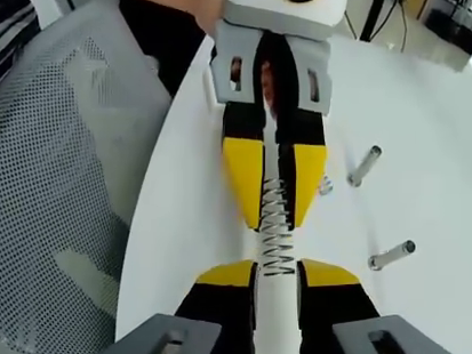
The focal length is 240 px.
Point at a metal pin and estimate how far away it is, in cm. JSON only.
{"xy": [354, 178], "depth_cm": 25.1}
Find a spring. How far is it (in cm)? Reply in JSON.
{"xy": [276, 235], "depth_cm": 12.7}
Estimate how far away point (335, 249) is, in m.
0.211
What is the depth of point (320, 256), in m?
0.206
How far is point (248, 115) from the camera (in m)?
0.132
